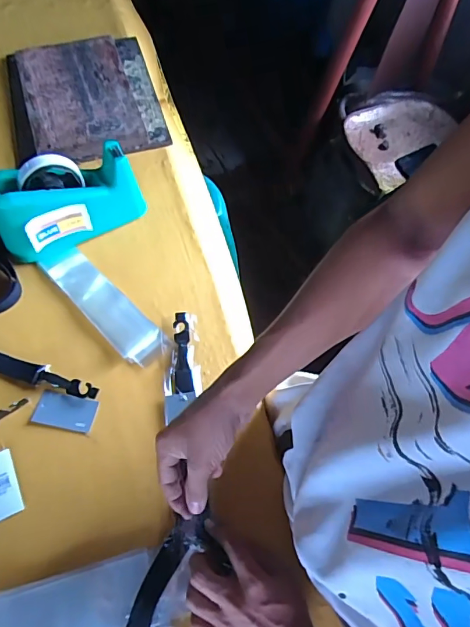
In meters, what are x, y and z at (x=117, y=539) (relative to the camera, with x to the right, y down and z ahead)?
(-0.129, 0.247, 0.478)

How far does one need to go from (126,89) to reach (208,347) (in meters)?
0.489

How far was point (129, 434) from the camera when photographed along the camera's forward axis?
0.531 meters

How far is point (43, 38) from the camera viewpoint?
0.903 meters

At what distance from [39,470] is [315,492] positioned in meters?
0.328

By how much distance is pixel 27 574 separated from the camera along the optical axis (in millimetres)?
455

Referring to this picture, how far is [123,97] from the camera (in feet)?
2.454

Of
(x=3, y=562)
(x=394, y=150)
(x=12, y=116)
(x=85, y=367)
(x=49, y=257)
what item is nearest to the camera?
(x=3, y=562)

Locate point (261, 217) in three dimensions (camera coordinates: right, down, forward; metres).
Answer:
(0.100, -0.367, 1.664)

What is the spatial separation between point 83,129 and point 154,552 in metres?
0.628

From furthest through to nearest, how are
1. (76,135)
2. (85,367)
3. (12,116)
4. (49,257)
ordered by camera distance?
(12,116), (76,135), (49,257), (85,367)

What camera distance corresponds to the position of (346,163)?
1.286 m

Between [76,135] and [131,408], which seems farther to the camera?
[76,135]

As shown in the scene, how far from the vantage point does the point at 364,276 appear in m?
0.396

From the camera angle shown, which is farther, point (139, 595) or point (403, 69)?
point (403, 69)

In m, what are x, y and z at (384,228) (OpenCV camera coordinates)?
(0.133, -0.075, 0.387)

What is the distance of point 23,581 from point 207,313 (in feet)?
1.194

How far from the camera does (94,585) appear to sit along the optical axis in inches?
17.73

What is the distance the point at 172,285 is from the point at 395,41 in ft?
3.393

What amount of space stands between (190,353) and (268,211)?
1.197 meters

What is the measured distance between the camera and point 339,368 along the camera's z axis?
407 mm

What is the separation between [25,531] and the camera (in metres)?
0.476

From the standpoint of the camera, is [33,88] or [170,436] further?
[33,88]
